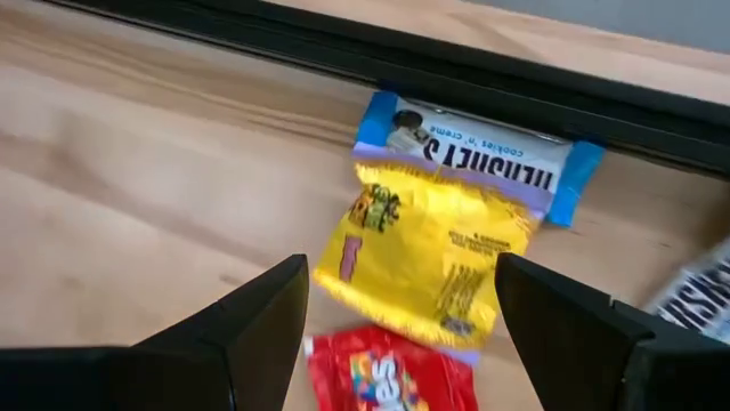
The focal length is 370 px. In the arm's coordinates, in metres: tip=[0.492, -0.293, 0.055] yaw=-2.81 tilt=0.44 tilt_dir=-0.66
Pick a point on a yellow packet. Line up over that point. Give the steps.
Yellow packet: at (428, 257)
Going straight down, the gripper lands at: (422, 253)
Offset right in the picture ≈ 0.002 m
Offset up in the picture ≈ -0.002 m
Picture right, in the arm's axes = (cos(yaw), sin(yaw)) = (cos(-2.81), sin(-2.81)) = (-0.946, -0.326)
Picture up, in the arm's axes = (-sin(yaw), cos(yaw)) = (0.326, -0.946)
Move = offset right · picture right + offset up · picture up = 0.002 · (-0.946, -0.326) + (-0.002) · (0.326, -0.946) = (-0.003, 0.001) m
Target = tip + move = (0.492, -0.293) + (-0.003, 0.001) = (0.489, -0.292) m
Length of the move = √((-0.003)² + 0.001²) = 0.003 m
Lined up before the move (within 0.02 m)? 0.003 < 0.02, so yes
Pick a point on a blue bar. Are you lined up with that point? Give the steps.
Blue bar: at (473, 151)
Going straight down, the gripper lands at: (422, 253)
Offset right in the picture ≈ 0.019 m
Offset up in the picture ≈ 0.040 m
Picture right, in the arm's axes = (cos(yaw), sin(yaw)) = (cos(-2.81), sin(-2.81)) = (-0.946, -0.326)
Picture up, in the arm's axes = (-sin(yaw), cos(yaw)) = (0.326, -0.946)
Move = offset right · picture right + offset up · picture up = 0.019 · (-0.946, -0.326) + 0.040 · (0.326, -0.946) = (-0.005, -0.044) m
Target = tip + move = (0.492, -0.293) + (-0.005, -0.044) = (0.487, -0.337) m
Length of the move = √((-0.005)² + (-0.044)²) = 0.044 m
Lined up (within 0.02 m)? 0.044 ≥ 0.02, so no
